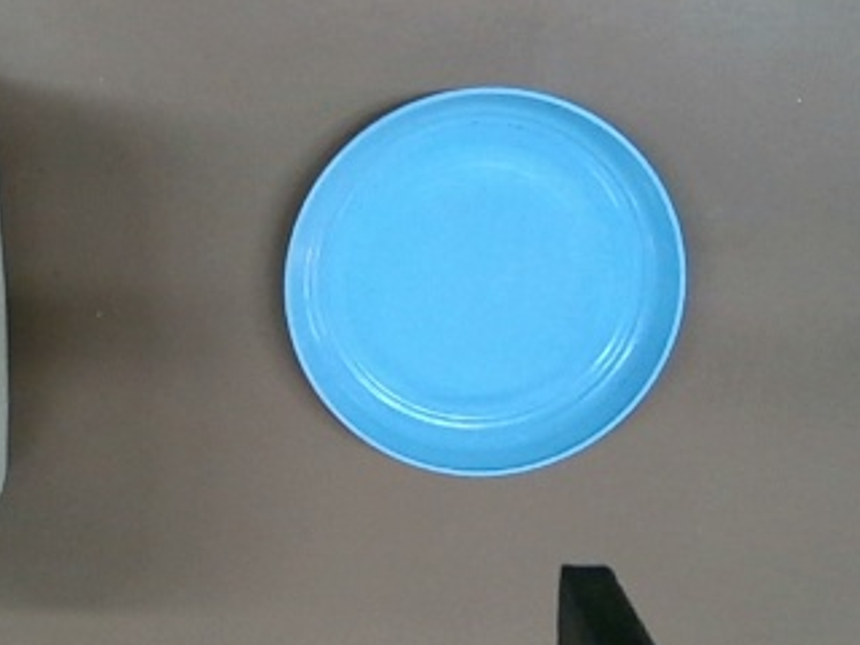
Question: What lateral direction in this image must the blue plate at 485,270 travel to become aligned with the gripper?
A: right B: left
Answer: B

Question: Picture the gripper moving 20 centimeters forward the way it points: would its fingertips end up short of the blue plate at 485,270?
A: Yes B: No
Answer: A

